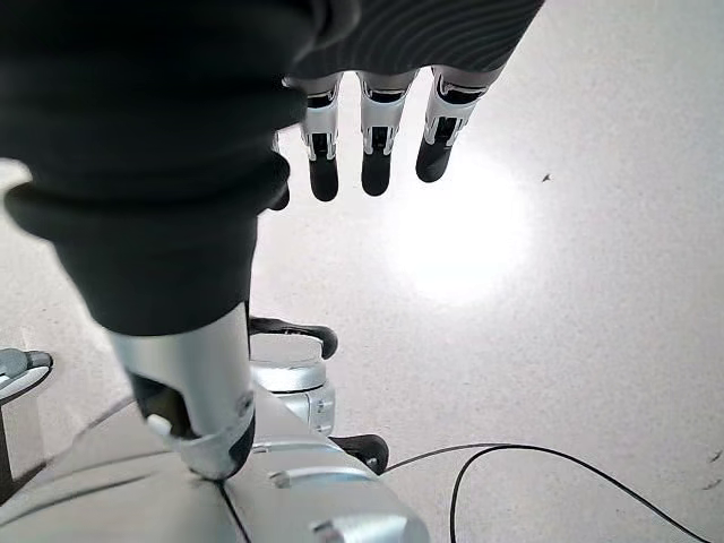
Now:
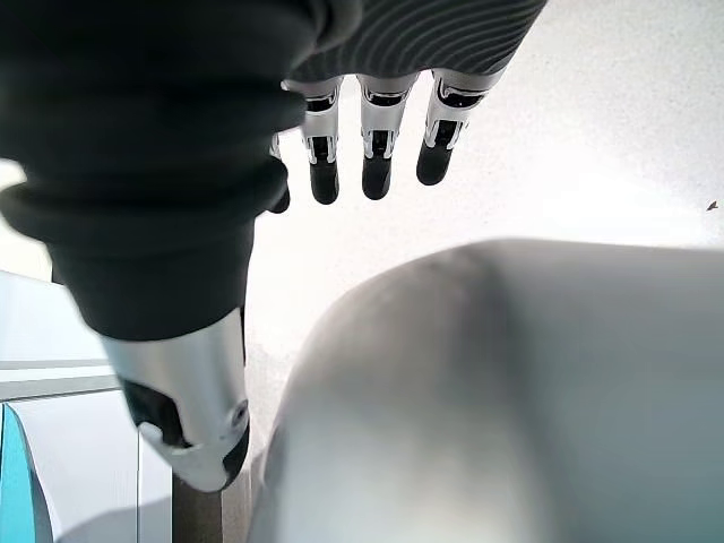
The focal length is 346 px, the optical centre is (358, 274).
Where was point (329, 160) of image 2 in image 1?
on the gripper
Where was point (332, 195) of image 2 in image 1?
on the gripper
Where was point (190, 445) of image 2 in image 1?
on the gripper
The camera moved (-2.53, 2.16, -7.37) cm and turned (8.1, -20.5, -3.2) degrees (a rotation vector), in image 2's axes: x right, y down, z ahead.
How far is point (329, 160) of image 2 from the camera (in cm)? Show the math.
Same point in image 1: it moves with the camera, so can't triangulate
Depth ≈ 16.2 cm
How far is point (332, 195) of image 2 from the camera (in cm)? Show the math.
Same point in image 1: it moves with the camera, so can't triangulate
Depth ≈ 18.0 cm
